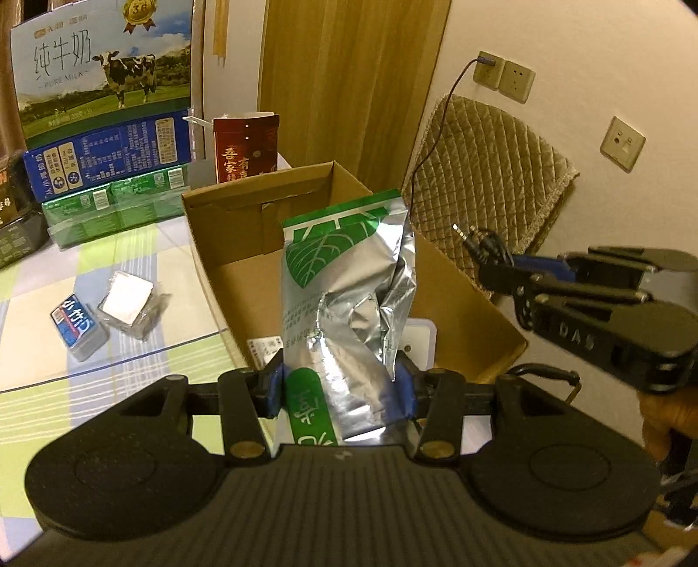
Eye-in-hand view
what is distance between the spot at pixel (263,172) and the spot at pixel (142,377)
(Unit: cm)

35.6 centimeters

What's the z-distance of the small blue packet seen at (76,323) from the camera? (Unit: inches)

11.6 inches

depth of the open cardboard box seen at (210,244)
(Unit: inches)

15.7 inches

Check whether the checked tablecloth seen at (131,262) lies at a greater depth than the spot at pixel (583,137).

no

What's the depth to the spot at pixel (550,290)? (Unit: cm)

13.8 centimeters

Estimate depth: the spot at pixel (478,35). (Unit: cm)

60.7 centimeters

